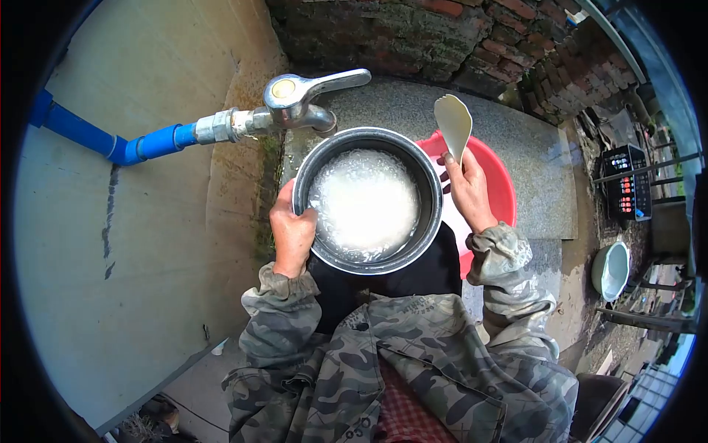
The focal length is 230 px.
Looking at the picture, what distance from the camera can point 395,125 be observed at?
736 millimetres

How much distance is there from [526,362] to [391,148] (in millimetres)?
414

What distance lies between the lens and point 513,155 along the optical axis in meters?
0.782

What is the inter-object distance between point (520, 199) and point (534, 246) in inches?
8.51

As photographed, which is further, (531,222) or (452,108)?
(531,222)

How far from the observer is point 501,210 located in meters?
0.610

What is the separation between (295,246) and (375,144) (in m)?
0.241

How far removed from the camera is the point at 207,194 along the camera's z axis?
32.3 centimetres

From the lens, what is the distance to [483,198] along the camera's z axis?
0.934 feet

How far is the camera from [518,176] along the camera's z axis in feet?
2.561

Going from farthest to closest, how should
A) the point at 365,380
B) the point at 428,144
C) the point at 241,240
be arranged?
1. the point at 428,144
2. the point at 241,240
3. the point at 365,380

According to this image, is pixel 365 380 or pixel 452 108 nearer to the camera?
pixel 365 380

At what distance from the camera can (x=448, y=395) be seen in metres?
0.174

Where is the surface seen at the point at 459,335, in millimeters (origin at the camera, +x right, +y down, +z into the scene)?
(141, 161, 287)

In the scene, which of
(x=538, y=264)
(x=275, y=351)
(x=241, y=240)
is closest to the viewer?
(x=275, y=351)

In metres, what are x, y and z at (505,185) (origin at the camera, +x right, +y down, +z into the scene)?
(0.439, -0.124, 0.600)

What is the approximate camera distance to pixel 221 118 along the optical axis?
139 mm

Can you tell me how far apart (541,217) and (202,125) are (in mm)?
1132

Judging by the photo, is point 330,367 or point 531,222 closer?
point 330,367

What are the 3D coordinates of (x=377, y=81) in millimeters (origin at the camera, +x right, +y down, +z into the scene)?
(51, -548, 742)

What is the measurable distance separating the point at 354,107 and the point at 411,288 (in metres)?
0.627

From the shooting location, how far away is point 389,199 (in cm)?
41.6

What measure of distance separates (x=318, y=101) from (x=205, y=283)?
0.685 m
